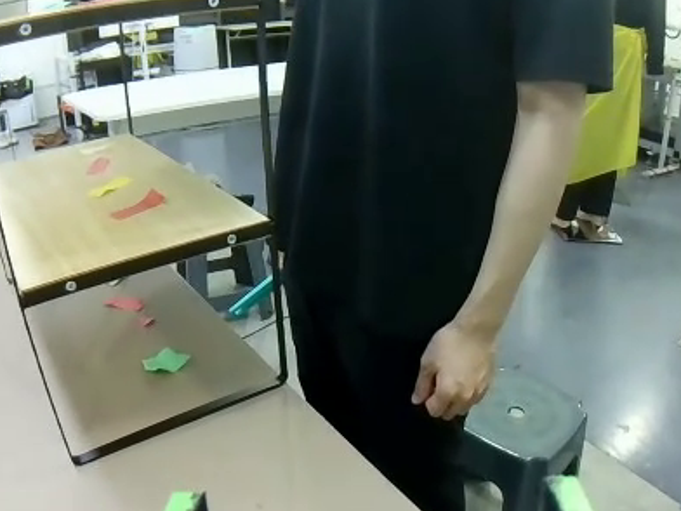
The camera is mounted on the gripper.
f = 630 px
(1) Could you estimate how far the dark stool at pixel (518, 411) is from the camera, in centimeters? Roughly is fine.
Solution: 122 centimeters
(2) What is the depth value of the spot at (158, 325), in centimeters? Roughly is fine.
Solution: 67 centimeters
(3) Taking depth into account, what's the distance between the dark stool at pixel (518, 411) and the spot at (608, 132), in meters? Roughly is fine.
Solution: 2.11 meters
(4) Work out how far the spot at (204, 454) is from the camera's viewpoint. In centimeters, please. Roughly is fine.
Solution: 48 centimeters
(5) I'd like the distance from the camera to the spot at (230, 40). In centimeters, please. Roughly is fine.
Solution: 630 centimeters
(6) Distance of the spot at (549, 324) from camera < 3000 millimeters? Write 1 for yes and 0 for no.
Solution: 1
